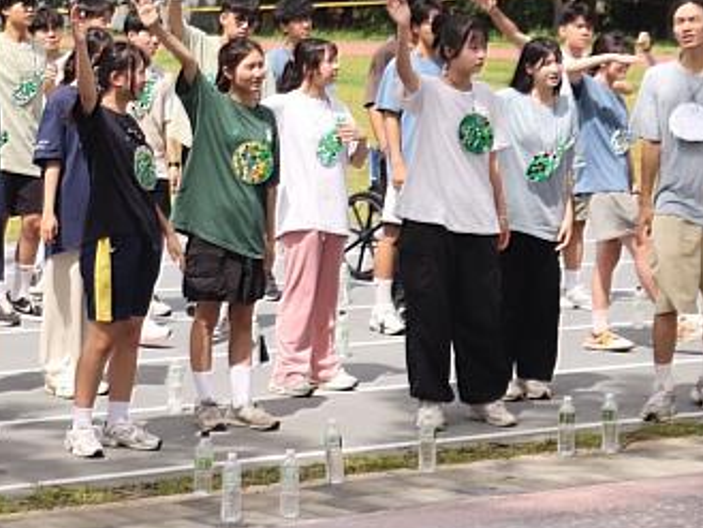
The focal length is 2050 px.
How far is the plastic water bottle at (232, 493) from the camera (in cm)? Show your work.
Endpoints: (231, 451), (231, 525)
Real span ~ 27.3 cm
Apparent span = 525 - 451 = 74 px
Distance from the camera = focal length * real span / apparent span = 2050 * 27.3 / 74 = 756.3 cm
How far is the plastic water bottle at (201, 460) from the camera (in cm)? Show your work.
Endpoints: (204, 432), (202, 494)
Real span ~ 24.7 cm
Apparent span = sqrt((204 - 202)**2 + (494 - 432)**2) = 62 px
Distance from the camera = focal length * real span / apparent span = 2050 * 24.7 / 62 = 816.7 cm
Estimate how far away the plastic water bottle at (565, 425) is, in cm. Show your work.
Endpoints: (565, 395), (565, 456)
Real span ~ 27.0 cm
Apparent span = 456 - 395 = 61 px
Distance from the camera = focal length * real span / apparent span = 2050 * 27.0 / 61 = 907.4 cm
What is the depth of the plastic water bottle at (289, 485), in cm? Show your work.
Endpoints: (290, 449), (289, 520)
Real span ~ 26.5 cm
Apparent span = sqrt((290 - 289)**2 + (520 - 449)**2) = 71 px
Distance from the camera = focal length * real span / apparent span = 2050 * 26.5 / 71 = 765.1 cm
